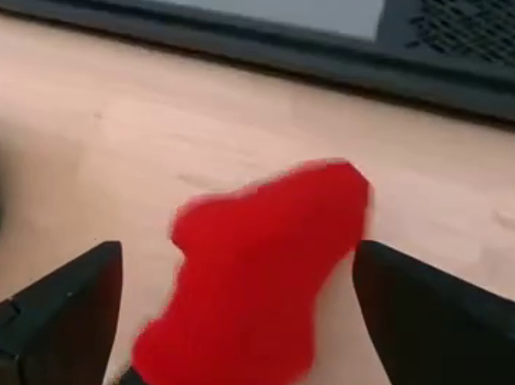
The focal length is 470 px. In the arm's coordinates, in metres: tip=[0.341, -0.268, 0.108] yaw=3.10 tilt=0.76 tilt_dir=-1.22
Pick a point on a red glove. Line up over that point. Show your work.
Red glove: pixel (261, 276)
Spot straight below the gripper: (278, 284)
Error right in the picture ≈ -0.006 m
Error up in the picture ≈ 0.003 m
Picture right, in the arm's axes = (cos(yaw), sin(yaw)) = (cos(3.10), sin(3.10)) = (-0.999, 0.042)
Picture up, in the arm's axes = (-sin(yaw), cos(yaw)) = (-0.042, -0.999)
Move = error right · picture right + error up · picture up = -0.006 · (-0.999, 0.042) + 0.003 · (-0.042, -0.999) = (0.006, -0.003) m
Target = tip + move = (0.341, -0.268) + (0.006, -0.003) = (0.347, -0.271) m
Distance to move = √(0.006² + (-0.003)²) = 0.007 m
Lined up already (within 0.02 m)? 0.007 < 0.02, so yes
